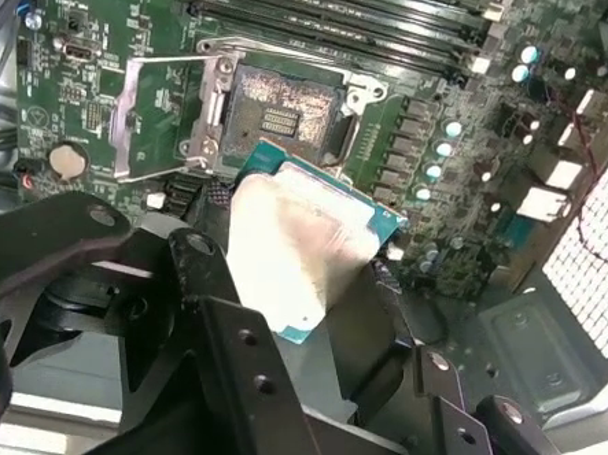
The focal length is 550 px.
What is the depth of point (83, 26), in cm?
27.4
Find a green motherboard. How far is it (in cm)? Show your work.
Position in the image: (376, 66)
Edges: (19, 125), (552, 125)
Span in the image = 552 - 19 = 533 px
Real span: about 29.5 cm
Distance from the camera = focal length * real span / span in the image = 550 * 29.5 / 533 = 30.4 cm
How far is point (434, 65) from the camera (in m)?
0.279
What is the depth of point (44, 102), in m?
0.297
